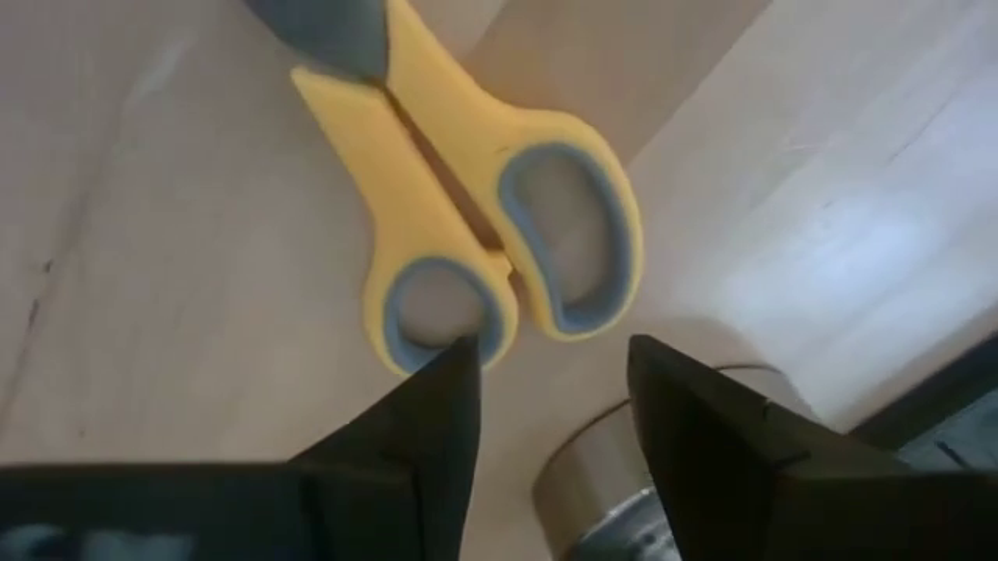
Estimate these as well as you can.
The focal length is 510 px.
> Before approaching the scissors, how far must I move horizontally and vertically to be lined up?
Approximately 1 in to the left and 2 in up.
